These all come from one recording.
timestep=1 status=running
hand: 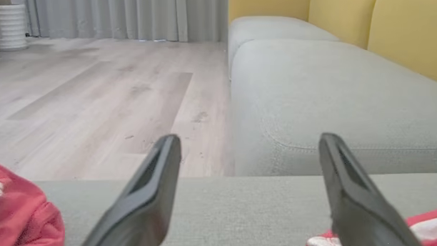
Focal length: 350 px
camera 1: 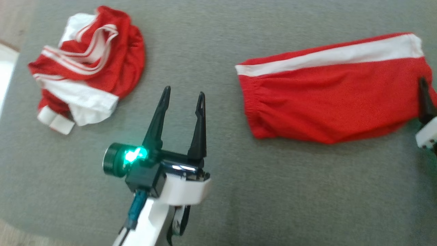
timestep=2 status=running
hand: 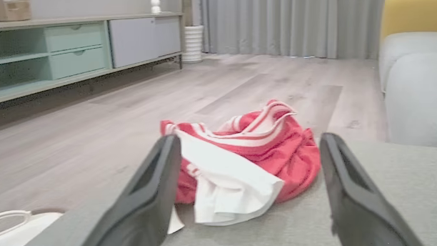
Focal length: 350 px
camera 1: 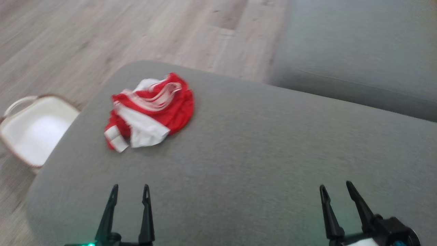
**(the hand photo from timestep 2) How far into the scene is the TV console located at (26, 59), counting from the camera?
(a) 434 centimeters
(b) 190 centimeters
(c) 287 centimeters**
b

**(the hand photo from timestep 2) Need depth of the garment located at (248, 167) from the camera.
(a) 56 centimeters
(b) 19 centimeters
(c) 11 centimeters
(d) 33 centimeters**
d

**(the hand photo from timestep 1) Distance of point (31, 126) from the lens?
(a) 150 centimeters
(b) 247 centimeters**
a

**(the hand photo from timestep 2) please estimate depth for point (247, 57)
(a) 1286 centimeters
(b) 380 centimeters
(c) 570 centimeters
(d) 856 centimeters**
b

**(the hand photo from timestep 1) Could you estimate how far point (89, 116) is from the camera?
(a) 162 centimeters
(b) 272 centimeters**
a

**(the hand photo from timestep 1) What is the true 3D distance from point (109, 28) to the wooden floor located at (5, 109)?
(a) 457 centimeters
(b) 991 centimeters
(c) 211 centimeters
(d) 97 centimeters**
c

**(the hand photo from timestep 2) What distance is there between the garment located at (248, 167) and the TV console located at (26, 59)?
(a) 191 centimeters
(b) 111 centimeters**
a

